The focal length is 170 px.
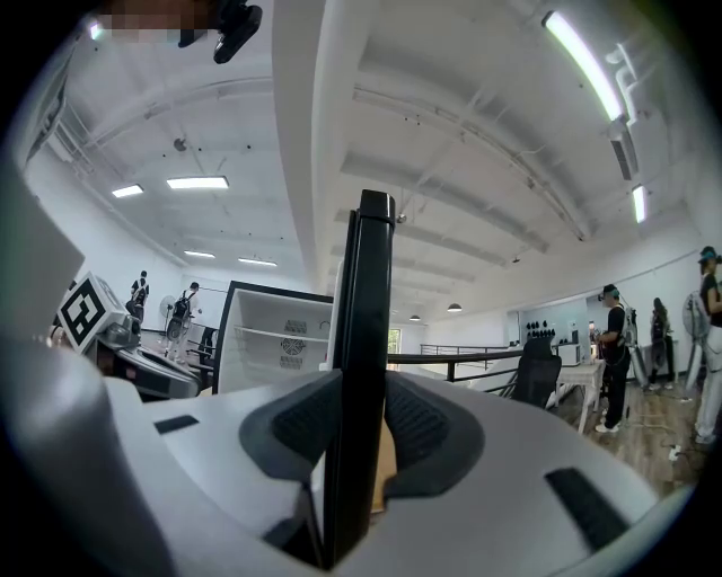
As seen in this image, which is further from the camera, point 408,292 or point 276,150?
point 408,292

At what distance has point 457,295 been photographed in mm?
6345

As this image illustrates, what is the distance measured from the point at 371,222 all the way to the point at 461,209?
366.6 centimetres

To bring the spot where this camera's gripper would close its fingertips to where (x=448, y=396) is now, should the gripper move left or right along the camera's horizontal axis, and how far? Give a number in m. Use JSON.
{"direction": "right", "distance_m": 0.044}

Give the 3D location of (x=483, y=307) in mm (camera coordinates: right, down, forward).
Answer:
(4334, 632, 5457)

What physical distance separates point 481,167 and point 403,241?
8.208 ft

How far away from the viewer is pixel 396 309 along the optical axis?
6.82 m

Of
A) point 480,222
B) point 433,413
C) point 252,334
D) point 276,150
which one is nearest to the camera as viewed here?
point 433,413

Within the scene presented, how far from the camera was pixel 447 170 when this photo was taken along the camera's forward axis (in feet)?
7.32

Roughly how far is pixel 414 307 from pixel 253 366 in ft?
22.19

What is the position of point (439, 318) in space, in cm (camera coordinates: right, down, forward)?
(309.5, 118.2, 663.8)

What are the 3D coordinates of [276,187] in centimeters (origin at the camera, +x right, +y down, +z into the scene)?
(-177.0, -207.7, 293.9)

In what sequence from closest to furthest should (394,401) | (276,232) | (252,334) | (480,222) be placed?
(394,401) → (252,334) → (480,222) → (276,232)

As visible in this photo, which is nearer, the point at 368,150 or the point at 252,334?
the point at 252,334

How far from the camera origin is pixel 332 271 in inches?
238.01

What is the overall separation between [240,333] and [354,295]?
60.7 cm

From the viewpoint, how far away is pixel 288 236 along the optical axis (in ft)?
15.00

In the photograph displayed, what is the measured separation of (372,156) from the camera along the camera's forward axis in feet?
7.34

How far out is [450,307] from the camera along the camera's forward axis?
634.3cm

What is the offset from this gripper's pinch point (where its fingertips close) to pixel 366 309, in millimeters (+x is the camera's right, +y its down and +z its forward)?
(8, -41, 1)

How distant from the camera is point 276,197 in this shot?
321.1 centimetres

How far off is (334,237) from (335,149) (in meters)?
2.54

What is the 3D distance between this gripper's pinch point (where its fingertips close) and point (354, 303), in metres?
0.04

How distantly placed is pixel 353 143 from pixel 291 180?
165.5cm

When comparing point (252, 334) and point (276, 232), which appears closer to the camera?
point (252, 334)

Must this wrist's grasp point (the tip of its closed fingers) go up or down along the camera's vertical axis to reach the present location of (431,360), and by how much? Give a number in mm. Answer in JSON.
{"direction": "down", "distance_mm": 580}

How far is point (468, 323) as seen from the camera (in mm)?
5970
